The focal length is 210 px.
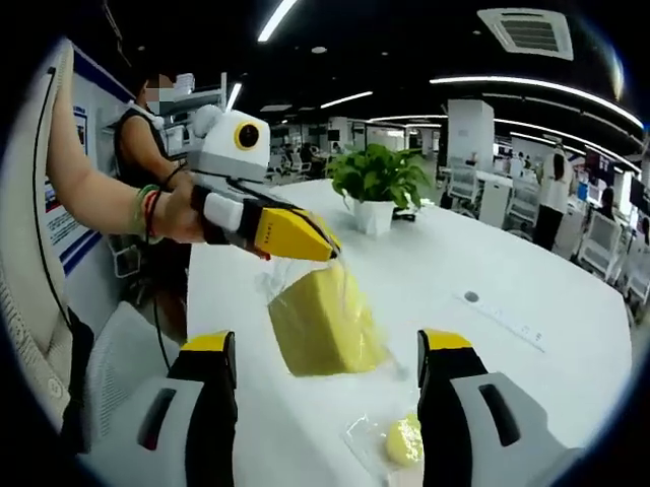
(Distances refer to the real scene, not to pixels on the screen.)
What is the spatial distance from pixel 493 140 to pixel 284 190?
558.8cm

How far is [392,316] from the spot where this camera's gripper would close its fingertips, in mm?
321

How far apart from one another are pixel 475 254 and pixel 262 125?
28.13 inches

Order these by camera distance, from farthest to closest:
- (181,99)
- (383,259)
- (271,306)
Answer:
(181,99) > (383,259) > (271,306)

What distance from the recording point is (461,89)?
3.435m

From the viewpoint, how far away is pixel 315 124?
5.735 m

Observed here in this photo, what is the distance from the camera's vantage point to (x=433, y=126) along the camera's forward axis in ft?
15.479

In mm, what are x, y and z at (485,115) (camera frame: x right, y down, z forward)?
(3991, -3139, 3562)

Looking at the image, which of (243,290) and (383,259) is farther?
(383,259)

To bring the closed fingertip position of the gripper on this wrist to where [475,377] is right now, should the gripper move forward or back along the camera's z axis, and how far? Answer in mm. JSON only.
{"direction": "back", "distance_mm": 77}

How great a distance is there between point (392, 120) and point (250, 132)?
6.441m

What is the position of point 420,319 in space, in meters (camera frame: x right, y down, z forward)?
(0.193, 0.162, 0.389)

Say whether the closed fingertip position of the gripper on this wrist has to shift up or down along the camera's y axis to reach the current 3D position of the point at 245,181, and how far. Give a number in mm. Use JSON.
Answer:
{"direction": "up", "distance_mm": 113}

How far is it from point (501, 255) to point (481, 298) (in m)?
0.300

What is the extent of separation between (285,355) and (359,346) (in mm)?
70

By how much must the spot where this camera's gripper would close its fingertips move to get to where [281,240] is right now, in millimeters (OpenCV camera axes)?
(-39, -55, 1)

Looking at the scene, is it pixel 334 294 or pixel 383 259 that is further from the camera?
pixel 383 259

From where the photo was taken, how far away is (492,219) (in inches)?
91.39

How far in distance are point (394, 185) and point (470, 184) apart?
2.780m

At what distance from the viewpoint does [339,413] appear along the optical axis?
0.755 feet

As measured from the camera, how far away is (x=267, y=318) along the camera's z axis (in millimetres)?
421

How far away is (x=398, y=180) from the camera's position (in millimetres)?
650

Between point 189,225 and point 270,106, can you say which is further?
point 270,106

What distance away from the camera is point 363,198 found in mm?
711

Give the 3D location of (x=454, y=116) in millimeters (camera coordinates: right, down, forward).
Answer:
(3286, -3196, 4116)

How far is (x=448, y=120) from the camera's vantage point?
4297 mm

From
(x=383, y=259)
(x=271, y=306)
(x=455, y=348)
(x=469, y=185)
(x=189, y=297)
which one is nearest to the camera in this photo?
(x=455, y=348)
